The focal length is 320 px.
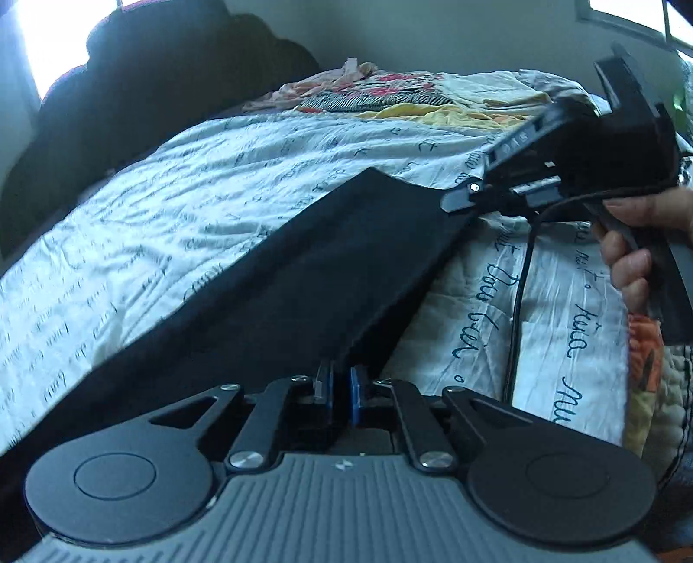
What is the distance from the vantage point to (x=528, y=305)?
172mm

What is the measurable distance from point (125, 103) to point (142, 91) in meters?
0.099

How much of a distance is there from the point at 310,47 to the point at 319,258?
2.206 metres

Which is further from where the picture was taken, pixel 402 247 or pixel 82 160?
pixel 82 160

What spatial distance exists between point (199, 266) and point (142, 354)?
0.345 feet

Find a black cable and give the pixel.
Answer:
(516, 308)

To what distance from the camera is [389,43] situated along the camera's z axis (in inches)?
58.22

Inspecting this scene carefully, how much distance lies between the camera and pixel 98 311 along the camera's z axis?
247mm

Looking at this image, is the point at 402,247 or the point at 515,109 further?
the point at 515,109

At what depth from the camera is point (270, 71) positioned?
1.549m

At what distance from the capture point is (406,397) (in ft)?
0.293

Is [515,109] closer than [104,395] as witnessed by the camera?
No

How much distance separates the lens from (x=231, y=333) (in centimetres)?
20.0

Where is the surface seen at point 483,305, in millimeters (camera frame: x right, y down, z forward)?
(82, 9, 178)

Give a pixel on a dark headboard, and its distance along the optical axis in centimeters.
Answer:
(130,87), 98.4 centimeters

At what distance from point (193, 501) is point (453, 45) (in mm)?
1957

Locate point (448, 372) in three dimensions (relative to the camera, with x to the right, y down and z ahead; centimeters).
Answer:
(5.2, 4.1, 15.2)

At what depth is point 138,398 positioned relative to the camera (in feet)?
0.547

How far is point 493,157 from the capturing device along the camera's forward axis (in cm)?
19.3
